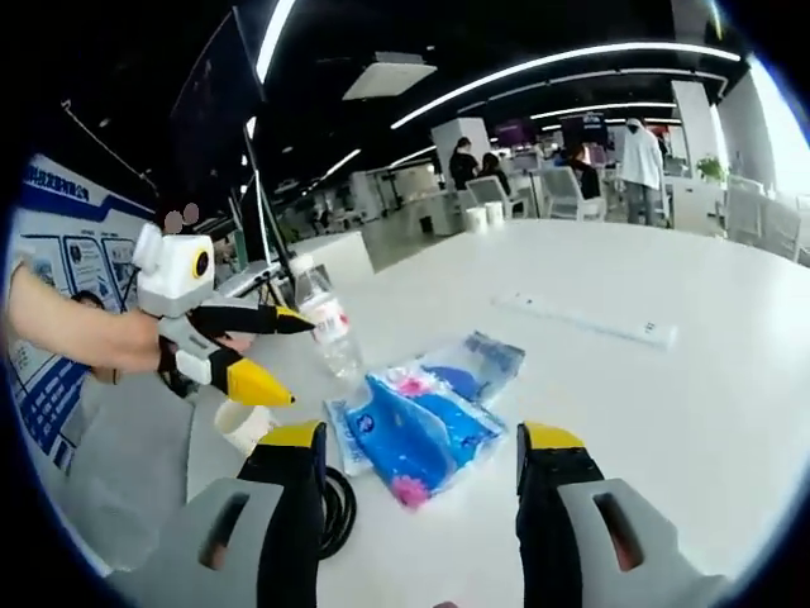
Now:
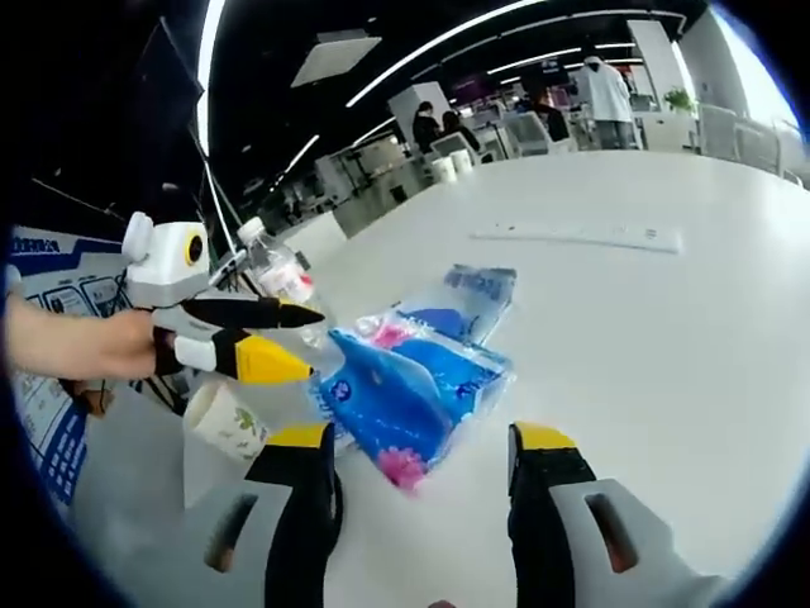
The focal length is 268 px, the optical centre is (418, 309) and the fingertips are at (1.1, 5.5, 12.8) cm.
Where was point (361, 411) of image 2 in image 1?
[381, 443]
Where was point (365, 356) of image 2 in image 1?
[391, 401]
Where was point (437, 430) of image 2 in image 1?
[442, 468]
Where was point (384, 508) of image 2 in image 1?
[391, 523]
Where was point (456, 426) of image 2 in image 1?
[459, 469]
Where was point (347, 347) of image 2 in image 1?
[376, 390]
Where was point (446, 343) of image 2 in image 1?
[459, 402]
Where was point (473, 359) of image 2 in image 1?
[479, 419]
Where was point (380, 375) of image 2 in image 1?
[402, 419]
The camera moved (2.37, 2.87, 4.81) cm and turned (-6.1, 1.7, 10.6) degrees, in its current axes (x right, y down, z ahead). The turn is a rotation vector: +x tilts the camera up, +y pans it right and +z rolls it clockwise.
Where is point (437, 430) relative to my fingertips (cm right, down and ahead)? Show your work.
In image 1: (442, 468)
Lens distortion: too large to triangulate
Depth ~ 14.3 cm
Right of the camera ~ 1.1 cm
Down from the camera ~ 7.0 cm
From the fingertips = (right, down, depth) - fingertips = (1.1, 7.0, 14.3) - (1.1, 5.5, 12.8) = (0.0, 1.5, 1.5) cm
Between the fingers? no
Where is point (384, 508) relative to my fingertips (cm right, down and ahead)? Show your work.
In image 1: (391, 523)
Lens distortion: too large to triangulate
Depth ~ 13.3 cm
Right of the camera ~ -2.2 cm
Down from the camera ~ 12.6 cm
From the fingertips = (right, down, depth) - fingertips = (-2.2, 12.6, 13.3) - (1.1, 5.5, 12.8) = (-3.3, 7.1, 0.5) cm
Between the fingers? no
